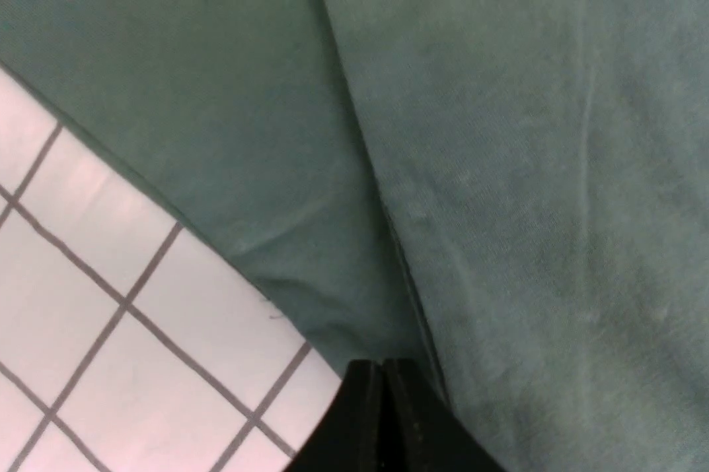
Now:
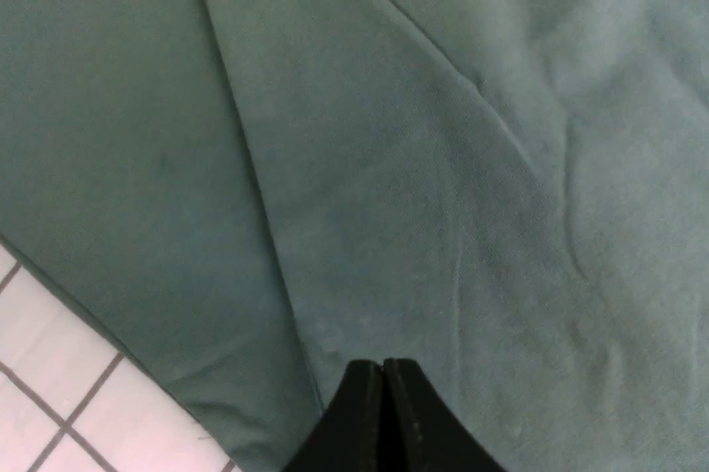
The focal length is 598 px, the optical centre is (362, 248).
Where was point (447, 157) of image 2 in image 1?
out of view
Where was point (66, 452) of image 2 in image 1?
[128, 331]
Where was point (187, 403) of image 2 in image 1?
[255, 278]
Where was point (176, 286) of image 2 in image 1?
[235, 144]
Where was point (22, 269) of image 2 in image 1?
[63, 130]
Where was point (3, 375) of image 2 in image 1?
[56, 248]
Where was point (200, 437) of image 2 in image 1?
[272, 316]
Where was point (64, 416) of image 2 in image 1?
[123, 292]
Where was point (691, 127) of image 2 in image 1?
out of view
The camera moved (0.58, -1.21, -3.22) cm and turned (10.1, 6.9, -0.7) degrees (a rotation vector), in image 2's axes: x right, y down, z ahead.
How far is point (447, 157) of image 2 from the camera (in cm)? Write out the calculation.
Same point in image 1: out of view, so can't triangulate
Estimated depth ~ 18.1 cm
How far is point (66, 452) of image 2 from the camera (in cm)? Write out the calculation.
Same point in image 1: (128, 331)
Lens distortion: small
Without the rotation = (128, 331) rotated by (-10.1, -6.9, 0.7) degrees = (26, 447)
Shift in x = 26 - 66 = -40 px
Pixels from centre = 26 - 362 = -336 px
Depth = (focal length * move right - pixels from centre * move ahead) / shift = (598 * 0.58 - (-336) * (-3.22)) / (-40) = (346.84 - 1081.92) / (-40) = -735.08 / (-40) = 18.4 cm
